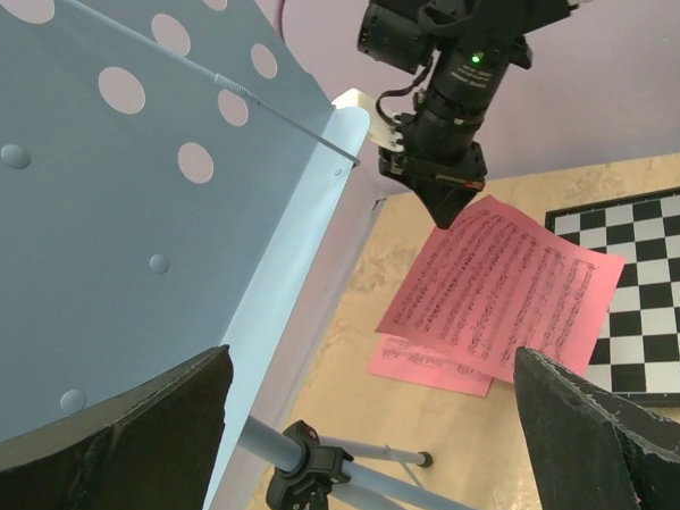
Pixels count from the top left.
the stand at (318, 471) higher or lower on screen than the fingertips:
Lower.
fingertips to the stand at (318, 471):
8 inches.
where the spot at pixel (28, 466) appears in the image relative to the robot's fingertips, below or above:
Below.
